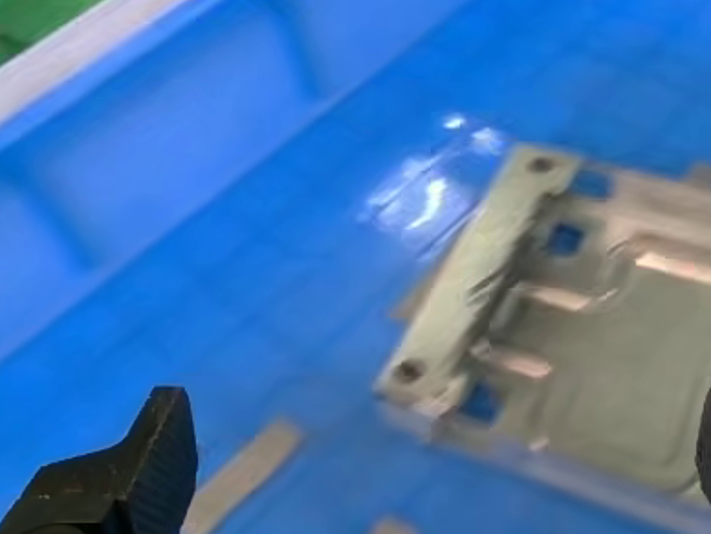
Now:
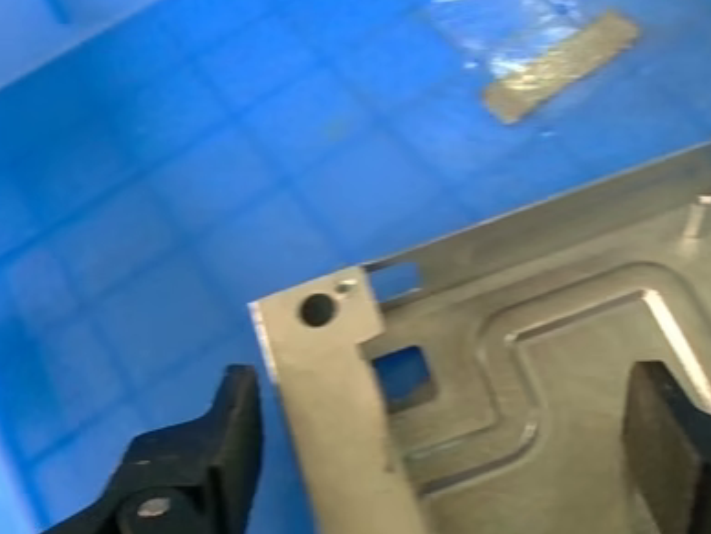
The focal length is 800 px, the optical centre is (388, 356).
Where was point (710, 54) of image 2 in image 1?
[340, 456]
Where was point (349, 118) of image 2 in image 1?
out of view
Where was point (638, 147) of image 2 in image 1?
out of view
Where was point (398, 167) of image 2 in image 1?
out of view
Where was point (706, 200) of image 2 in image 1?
out of view
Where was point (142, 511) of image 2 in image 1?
on the gripper
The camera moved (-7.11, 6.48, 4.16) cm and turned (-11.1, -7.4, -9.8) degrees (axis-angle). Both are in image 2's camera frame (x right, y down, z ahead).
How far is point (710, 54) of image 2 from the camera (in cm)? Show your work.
Match in image 1: (340, 456)
Lens distortion: small
With the camera's turn undone = (340, 456) rotated by (11.1, 7.4, 9.8) degrees = (440, 300)
Disparity in x = 440 − 710 = -270 px
Pixels from centre = 440 − 388 = 52 px
Depth = (focal length × move right − pixels from centre × move ahead) ÷ disparity = (800 × (-7.11) − 52 × 4.16) ÷ (-270) = (-5688 − 216.32) ÷ (-270) = -5904.32 ÷ (-270) = 21.9 cm
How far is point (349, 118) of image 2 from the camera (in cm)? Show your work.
Match in image 1: out of view, so can't triangulate
Depth by eye ≈ 22.6 cm
